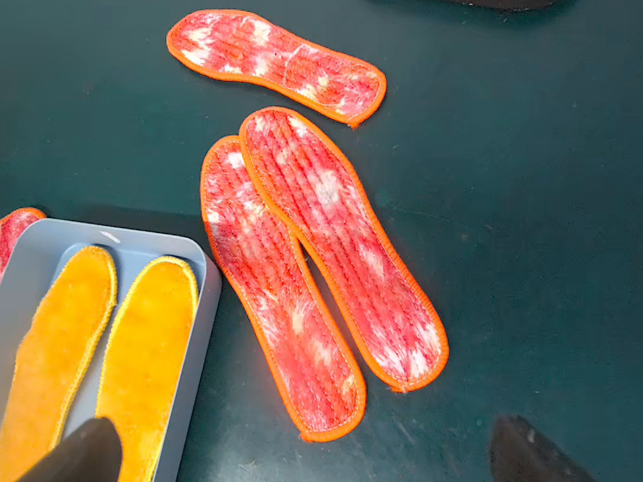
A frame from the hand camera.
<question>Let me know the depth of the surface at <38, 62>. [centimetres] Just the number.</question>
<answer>44.8</answer>
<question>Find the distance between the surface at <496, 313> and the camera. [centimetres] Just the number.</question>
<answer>27.9</answer>
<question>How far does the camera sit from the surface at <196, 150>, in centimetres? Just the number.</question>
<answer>36.4</answer>
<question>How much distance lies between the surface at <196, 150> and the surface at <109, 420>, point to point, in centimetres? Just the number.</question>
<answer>30.1</answer>
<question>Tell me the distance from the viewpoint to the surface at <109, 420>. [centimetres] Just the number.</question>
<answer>9.7</answer>
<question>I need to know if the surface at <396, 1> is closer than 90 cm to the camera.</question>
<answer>yep</answer>
